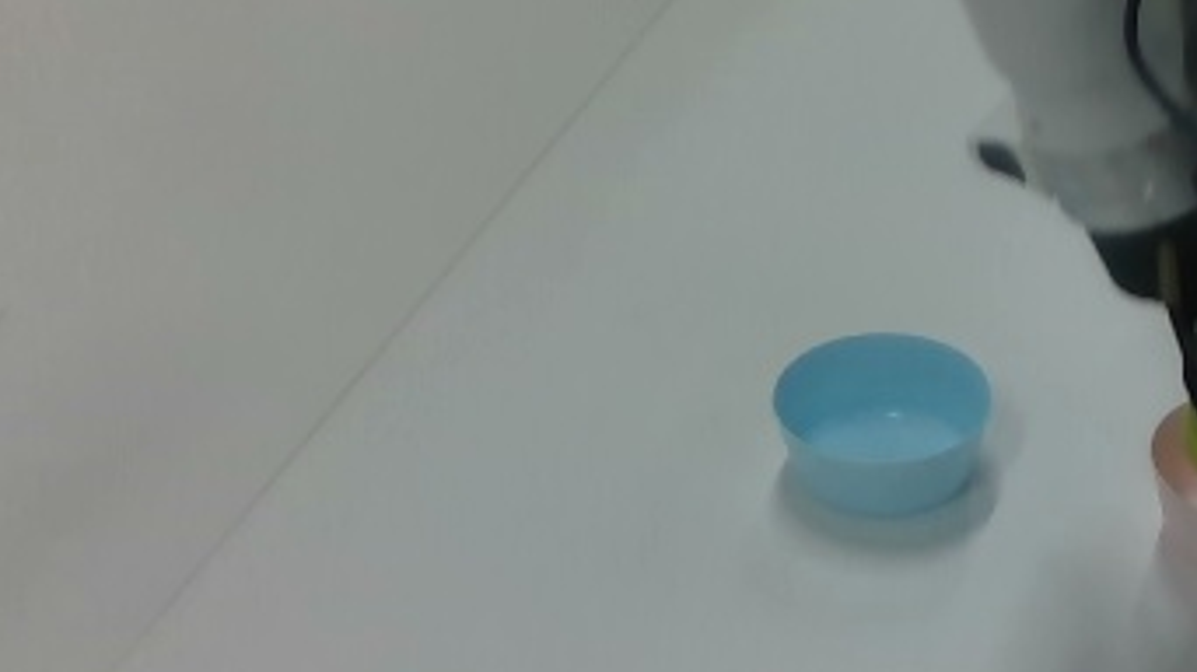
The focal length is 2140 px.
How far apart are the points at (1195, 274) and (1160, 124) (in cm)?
8.6
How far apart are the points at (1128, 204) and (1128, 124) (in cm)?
4.2
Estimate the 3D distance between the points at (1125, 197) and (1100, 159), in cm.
2.3
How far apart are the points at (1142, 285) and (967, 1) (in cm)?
16.4
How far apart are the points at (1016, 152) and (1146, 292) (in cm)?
8.6
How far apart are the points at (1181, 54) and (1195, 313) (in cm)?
13.1
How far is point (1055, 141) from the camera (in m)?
0.90
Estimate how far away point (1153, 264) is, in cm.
94.2
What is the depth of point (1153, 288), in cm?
95.4
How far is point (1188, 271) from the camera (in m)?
0.94
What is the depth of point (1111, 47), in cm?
85.9
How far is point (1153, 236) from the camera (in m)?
0.93
